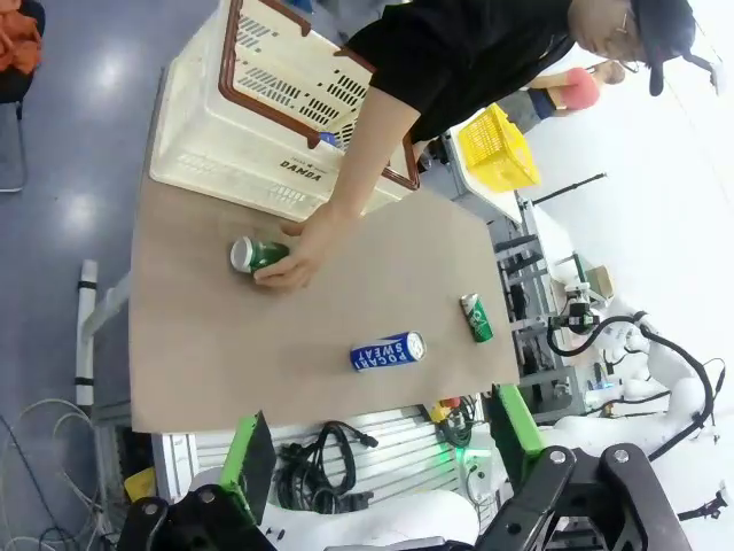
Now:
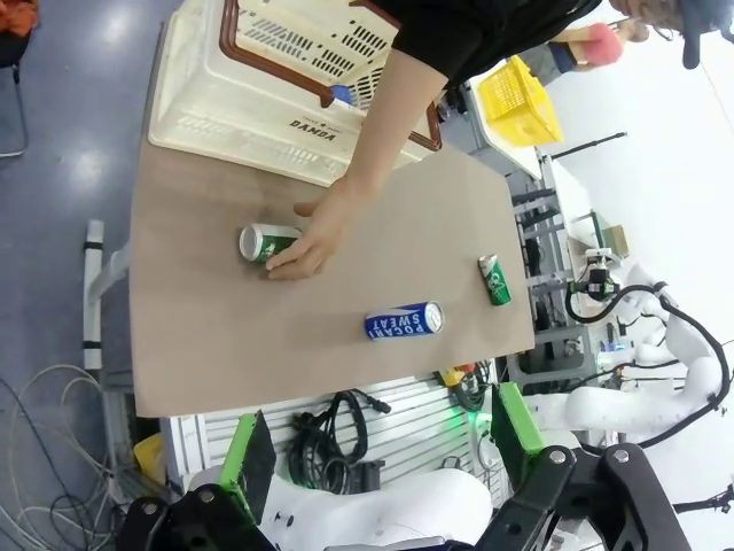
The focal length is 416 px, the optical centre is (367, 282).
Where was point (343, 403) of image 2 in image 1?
[331, 436]
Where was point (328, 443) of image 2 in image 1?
[316, 474]
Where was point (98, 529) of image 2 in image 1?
out of view
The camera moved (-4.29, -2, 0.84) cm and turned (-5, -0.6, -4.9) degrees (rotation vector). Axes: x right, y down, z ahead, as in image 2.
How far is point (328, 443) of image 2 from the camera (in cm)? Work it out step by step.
Same point in image 1: (316, 474)
Lens distortion: too large to triangulate
Depth by eye ≈ 75.1 cm
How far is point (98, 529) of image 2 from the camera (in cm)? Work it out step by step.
Same point in image 1: out of view, so can't triangulate
Depth by eye ≈ 86.1 cm
